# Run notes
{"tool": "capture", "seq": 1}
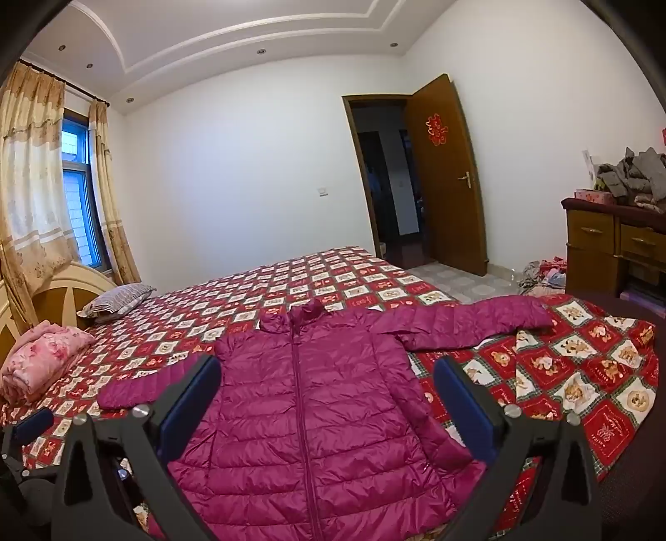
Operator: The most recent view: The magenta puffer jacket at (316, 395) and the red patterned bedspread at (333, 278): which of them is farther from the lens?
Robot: The red patterned bedspread.
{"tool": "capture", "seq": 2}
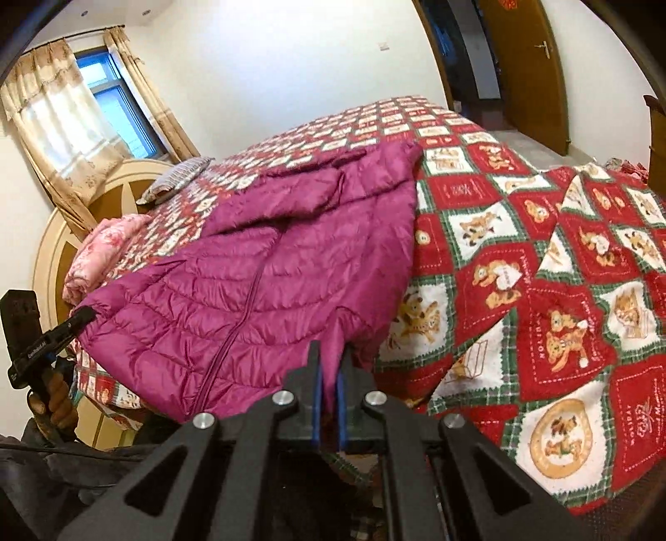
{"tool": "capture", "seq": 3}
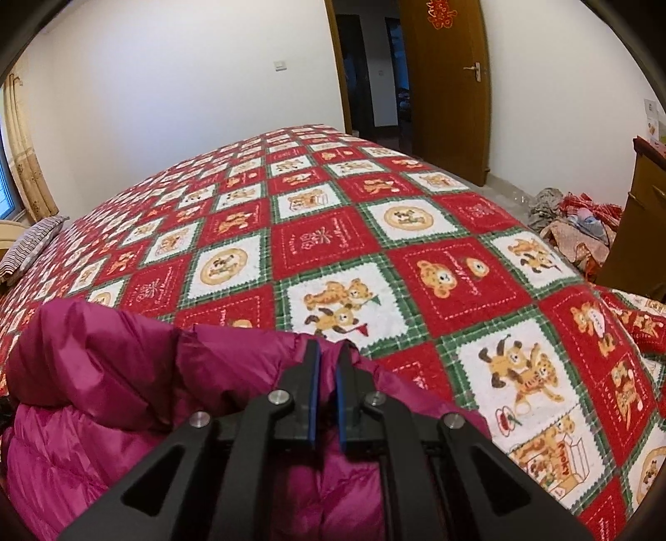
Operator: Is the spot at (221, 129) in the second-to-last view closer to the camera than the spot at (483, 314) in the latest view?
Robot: No.
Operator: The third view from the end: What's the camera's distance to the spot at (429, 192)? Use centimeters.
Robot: 249 centimetres.
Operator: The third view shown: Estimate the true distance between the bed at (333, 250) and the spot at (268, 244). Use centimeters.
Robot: 7 centimetres.
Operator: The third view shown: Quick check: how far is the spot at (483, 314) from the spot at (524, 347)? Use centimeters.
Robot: 4 centimetres.
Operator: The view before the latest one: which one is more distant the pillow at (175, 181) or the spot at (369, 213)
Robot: The pillow at (175, 181).
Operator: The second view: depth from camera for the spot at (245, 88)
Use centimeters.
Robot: 172 centimetres.
